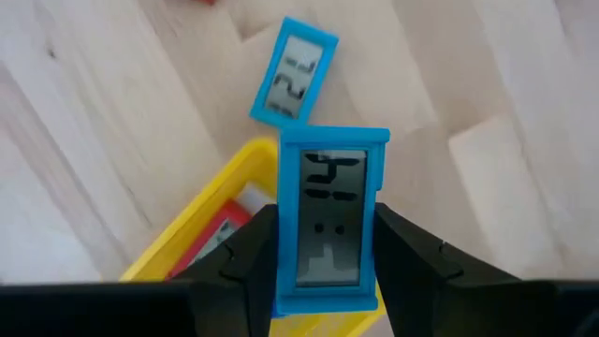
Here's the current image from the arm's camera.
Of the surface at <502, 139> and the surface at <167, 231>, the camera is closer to the surface at <167, 231>.
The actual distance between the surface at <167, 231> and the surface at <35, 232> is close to 13.1 centimeters.
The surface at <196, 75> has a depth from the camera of 19.4 centimeters.
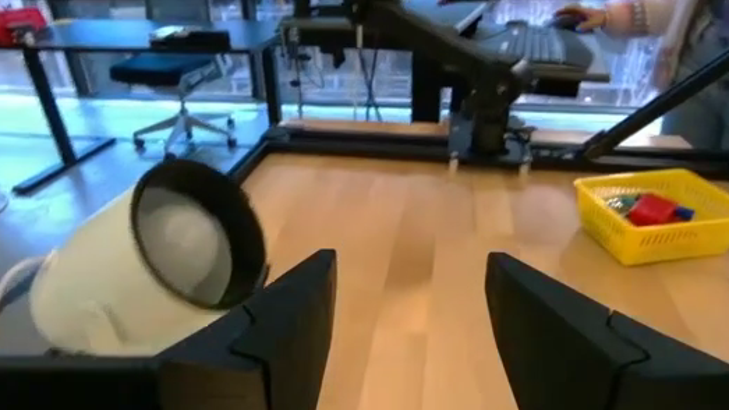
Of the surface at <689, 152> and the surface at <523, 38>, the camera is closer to the surface at <689, 152>.
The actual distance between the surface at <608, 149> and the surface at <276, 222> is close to 49.5 centimeters.
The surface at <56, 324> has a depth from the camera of 31.4 centimeters.
